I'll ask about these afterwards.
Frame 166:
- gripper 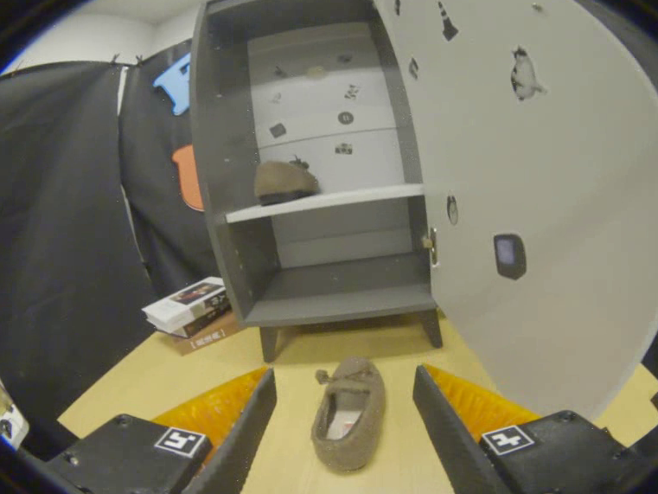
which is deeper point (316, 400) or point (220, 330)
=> Point (220, 330) is farther.
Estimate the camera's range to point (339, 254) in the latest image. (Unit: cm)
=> 70.3 cm.
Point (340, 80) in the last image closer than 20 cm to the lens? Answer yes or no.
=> no
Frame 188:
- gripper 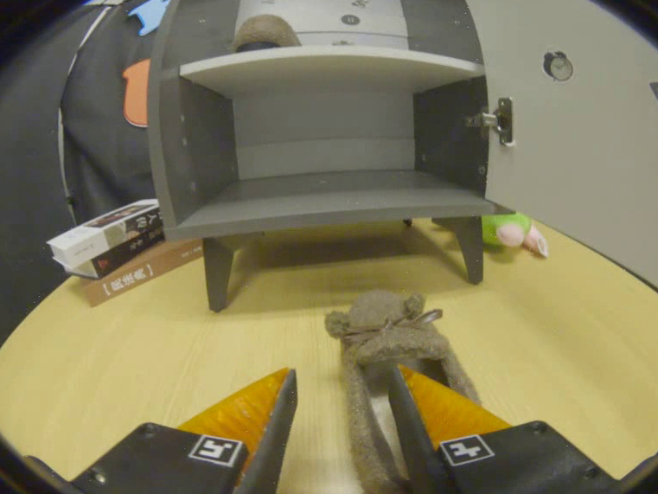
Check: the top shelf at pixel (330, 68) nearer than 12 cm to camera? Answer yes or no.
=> no
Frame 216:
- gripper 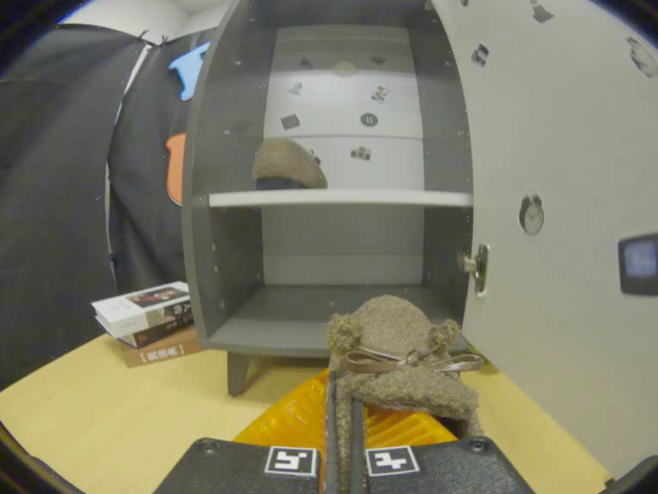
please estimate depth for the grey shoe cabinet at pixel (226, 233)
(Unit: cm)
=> Somewhere near 41.5 cm.
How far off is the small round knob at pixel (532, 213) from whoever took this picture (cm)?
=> It's about 19.5 cm away.
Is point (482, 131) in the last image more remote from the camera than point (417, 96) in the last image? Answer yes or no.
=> no
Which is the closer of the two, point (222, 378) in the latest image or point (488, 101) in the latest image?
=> Point (488, 101) in the latest image, I think.
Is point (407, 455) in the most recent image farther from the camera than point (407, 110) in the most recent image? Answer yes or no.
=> no
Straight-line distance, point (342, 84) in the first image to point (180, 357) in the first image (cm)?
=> That's roughly 89.6 cm.
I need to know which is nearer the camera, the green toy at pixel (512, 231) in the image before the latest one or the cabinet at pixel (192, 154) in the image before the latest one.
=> The cabinet is nearer the lens.
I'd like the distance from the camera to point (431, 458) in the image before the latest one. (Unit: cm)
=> It's 5.8 cm away.
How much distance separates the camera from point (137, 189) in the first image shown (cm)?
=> Around 88.8 cm.
